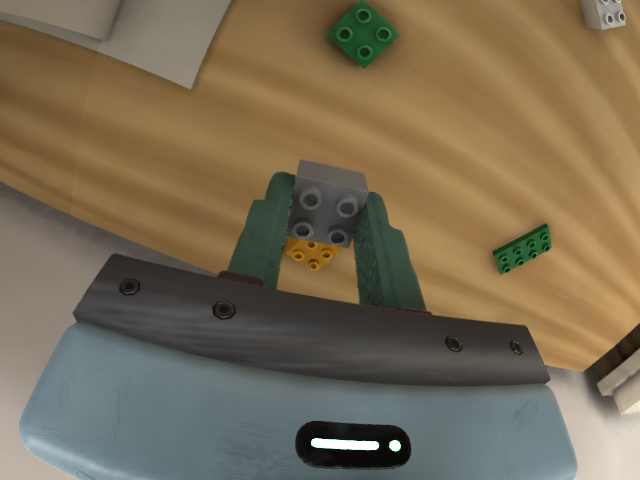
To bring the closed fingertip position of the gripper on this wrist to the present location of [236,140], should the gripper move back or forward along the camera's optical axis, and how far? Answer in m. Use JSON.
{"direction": "forward", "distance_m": 0.069}

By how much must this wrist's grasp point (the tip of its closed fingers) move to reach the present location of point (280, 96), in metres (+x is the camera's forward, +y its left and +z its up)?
(0.049, 0.029, 0.079)

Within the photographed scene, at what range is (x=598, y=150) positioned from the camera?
0.667 ft

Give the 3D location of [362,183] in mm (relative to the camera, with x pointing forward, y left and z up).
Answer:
(138, -19, 25)

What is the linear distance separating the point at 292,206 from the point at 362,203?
31 millimetres

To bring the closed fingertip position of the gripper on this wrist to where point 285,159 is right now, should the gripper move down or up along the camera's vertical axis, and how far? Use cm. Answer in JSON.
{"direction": "up", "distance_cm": 4.0}

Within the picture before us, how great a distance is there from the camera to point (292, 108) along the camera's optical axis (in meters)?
0.21

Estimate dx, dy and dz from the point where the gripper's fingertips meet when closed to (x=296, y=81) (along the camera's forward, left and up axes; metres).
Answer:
(0.043, 0.018, 0.087)

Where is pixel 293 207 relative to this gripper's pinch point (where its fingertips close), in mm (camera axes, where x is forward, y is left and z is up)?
(-13, 14, -5)

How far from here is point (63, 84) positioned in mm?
183

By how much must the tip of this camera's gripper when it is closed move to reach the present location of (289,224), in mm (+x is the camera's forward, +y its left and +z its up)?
(-8, 16, -12)

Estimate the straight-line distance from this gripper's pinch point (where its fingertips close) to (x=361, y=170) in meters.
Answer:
0.09

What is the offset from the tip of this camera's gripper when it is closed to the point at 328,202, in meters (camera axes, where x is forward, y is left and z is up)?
(-0.015, -0.001, -0.003)

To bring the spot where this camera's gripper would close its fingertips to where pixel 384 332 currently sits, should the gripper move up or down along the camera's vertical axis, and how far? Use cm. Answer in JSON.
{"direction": "down", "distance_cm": 3.9}

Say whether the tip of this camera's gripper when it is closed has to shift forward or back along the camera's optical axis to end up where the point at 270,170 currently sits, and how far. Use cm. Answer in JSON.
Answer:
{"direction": "forward", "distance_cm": 8.4}

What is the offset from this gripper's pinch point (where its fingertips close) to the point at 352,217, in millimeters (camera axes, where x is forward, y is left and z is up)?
(-11, -12, -9)

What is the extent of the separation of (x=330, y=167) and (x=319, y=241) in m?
0.04

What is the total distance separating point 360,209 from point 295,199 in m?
0.03

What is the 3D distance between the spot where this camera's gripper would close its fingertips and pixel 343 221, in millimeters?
17

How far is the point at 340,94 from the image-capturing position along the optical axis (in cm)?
19.9
